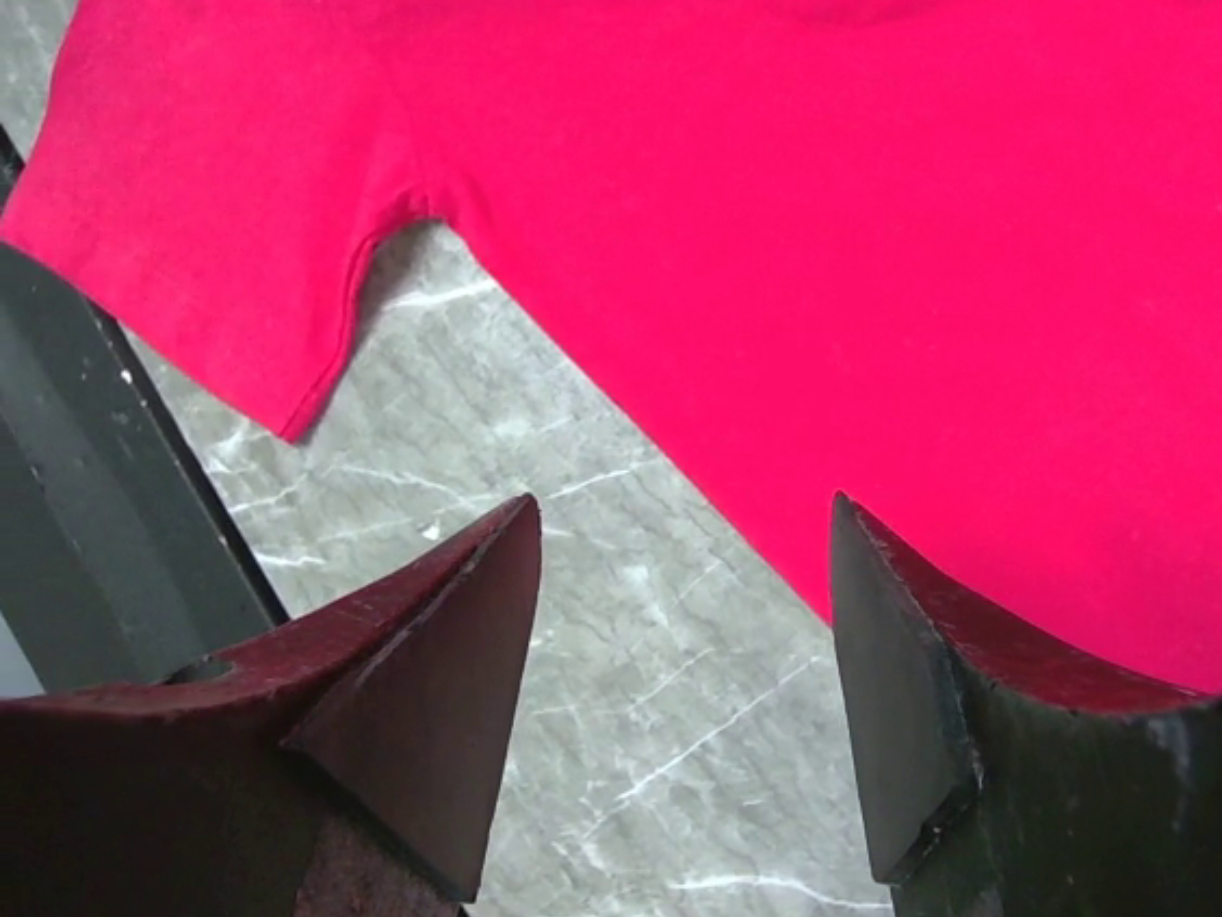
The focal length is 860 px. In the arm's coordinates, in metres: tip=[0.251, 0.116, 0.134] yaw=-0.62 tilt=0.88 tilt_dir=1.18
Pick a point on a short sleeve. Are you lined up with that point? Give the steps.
Short sleeve: at (213, 181)
Going straight down, the gripper lands at: (800, 462)
Gap right in the image: about -0.225 m
Gap up in the image: about 0.102 m
Image right, in the arm's axes = (cos(yaw), sin(yaw)) = (cos(-0.62), sin(-0.62)) = (0.814, -0.581)
Image up, in the arm's axes = (-sin(yaw), cos(yaw)) = (0.581, 0.814)
Move = gap right * image right + gap up * image up = -0.225 * (0.814, -0.581) + 0.102 * (0.581, 0.814) = (-0.124, 0.214) m
Target = tip + move = (0.251, 0.116) + (-0.124, 0.214) = (0.127, 0.330) m
Distance to move = sqrt((-0.124)^2 + 0.214^2) = 0.247 m
Lined up (within 0.02 m)? 0.247 >= 0.02, so no
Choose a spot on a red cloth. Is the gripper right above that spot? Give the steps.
Red cloth: at (965, 213)
Going straight down, the gripper lands at: (800, 462)
Gap right in the image: about 0.050 m
Gap up in the image: about 0.075 m
Image right, in the arm's axes = (cos(yaw), sin(yaw)) = (cos(-0.62), sin(-0.62)) = (0.814, -0.581)
Image up, in the arm's axes = (-sin(yaw), cos(yaw)) = (0.581, 0.814)
Move = gap right * image right + gap up * image up = 0.050 * (0.814, -0.581) + 0.075 * (0.581, 0.814) = (0.084, 0.032) m
Target = tip + move = (0.251, 0.116) + (0.084, 0.032) = (0.335, 0.148) m
Distance to move = sqrt(0.084^2 + 0.032^2) = 0.090 m
Lined up (within 0.02 m)? 0.090 >= 0.02, so no
